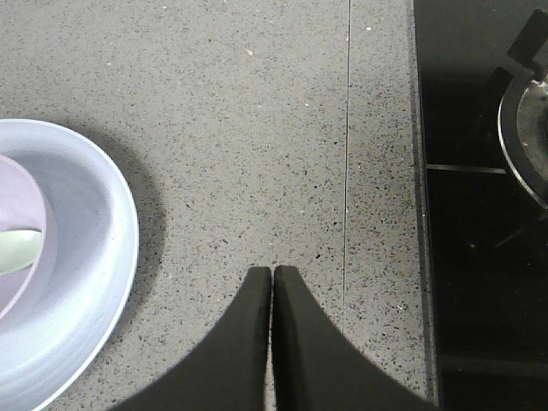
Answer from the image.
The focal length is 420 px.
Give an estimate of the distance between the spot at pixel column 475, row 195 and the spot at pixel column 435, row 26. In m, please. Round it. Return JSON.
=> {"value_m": 0.18}
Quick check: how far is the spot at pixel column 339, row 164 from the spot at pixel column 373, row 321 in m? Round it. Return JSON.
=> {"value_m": 0.12}
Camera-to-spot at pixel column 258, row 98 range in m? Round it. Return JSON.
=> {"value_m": 0.37}
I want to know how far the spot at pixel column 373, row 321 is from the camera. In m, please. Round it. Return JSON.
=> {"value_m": 0.28}
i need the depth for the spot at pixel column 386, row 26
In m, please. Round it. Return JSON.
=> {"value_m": 0.40}
